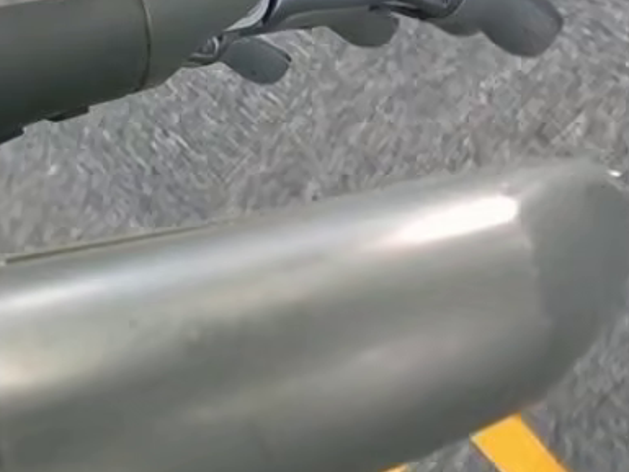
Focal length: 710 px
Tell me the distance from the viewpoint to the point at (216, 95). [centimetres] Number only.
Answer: 80.2
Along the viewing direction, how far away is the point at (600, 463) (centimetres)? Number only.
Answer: 54.5
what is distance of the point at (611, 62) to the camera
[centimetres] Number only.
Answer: 60.8
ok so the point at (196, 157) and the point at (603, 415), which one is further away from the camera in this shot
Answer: point at (196, 157)
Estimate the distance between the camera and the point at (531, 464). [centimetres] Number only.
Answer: 57.5
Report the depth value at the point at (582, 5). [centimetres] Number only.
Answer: 63.3
